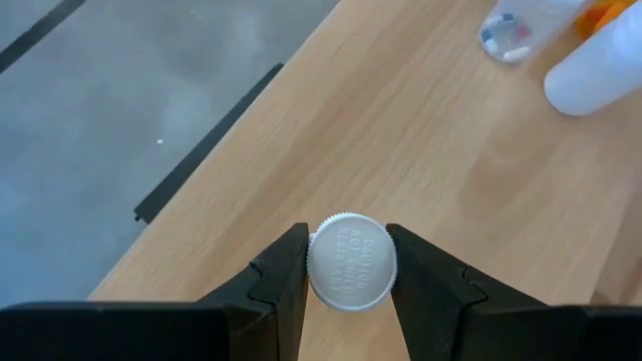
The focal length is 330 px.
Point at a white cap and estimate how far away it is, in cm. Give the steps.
Pixel: (351, 251)
Opposite edges: (352, 214), (352, 311)
Apparent span = 311 - 214 = 97 px
Actual span ≈ 2.7 cm
Distance from the camera = focal length * actual span / apparent span = 330 * 2.7 / 97 = 9.2 cm
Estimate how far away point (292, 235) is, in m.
0.094
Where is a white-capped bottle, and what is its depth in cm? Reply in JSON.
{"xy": [596, 75], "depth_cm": 15.7}
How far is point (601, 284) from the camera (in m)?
0.302
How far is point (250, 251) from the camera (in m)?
0.151
